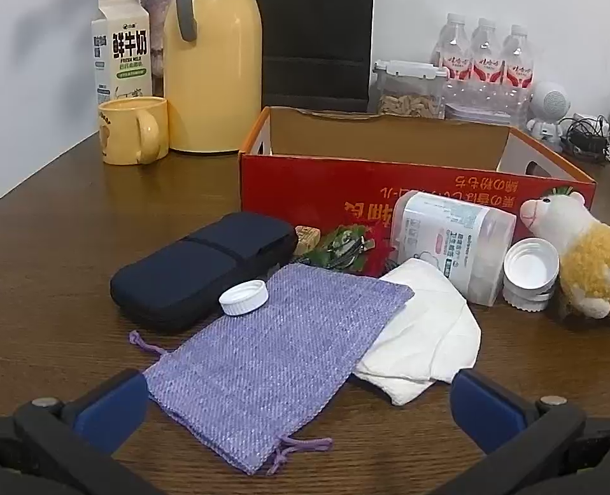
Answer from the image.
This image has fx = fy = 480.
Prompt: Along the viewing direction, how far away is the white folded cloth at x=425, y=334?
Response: 0.264 m

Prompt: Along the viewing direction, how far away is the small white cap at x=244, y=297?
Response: 0.280 m

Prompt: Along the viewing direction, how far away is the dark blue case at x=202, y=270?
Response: 0.297 m

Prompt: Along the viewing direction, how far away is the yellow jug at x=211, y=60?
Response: 0.576 m

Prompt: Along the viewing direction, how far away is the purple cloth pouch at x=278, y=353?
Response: 0.250 m

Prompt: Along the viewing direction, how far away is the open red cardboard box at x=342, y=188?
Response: 0.387 m

